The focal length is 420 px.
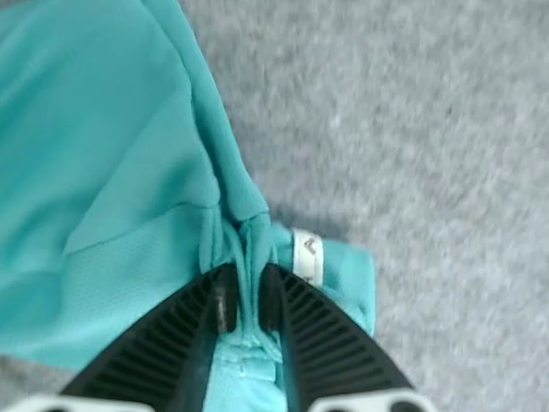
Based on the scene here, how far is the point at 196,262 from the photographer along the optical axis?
0.443ft

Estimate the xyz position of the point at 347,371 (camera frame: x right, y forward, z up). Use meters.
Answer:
(0.015, 0.086, -0.033)

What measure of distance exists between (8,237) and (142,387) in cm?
8.1

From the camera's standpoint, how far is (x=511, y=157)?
0.167 meters

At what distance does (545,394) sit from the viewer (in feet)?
0.582

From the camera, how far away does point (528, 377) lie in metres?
0.176

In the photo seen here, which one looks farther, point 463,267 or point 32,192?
point 463,267

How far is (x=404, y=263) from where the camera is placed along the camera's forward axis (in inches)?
6.52

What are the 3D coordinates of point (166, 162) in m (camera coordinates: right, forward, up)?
(-0.034, 0.133, 0.014)

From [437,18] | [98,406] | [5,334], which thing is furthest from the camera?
[437,18]

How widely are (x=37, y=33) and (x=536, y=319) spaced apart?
0.688 feet

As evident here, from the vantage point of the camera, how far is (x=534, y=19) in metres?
0.164

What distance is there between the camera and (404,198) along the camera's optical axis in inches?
6.43

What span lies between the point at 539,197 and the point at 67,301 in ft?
0.580

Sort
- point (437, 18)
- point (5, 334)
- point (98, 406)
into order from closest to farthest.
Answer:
1. point (98, 406)
2. point (5, 334)
3. point (437, 18)

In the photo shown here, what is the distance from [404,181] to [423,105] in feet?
0.097

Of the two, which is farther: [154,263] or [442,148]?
[442,148]

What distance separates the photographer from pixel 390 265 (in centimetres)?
16.5

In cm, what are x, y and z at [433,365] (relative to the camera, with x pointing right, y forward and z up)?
(6.4, 17.1, -6.4)

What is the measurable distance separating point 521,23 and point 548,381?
146mm

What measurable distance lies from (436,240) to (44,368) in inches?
6.07

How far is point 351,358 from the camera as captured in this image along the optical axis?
89mm
